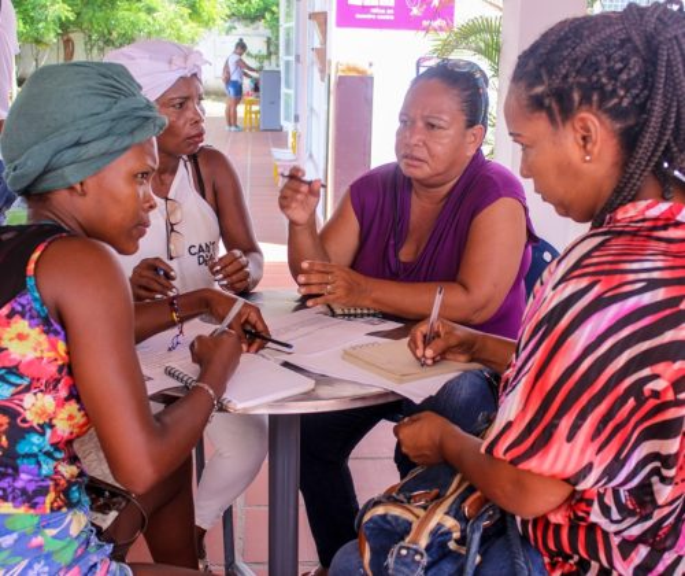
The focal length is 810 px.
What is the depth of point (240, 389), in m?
1.72
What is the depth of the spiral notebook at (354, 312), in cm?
230.7
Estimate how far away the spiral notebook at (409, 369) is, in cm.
187.5
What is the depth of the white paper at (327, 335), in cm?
215.2
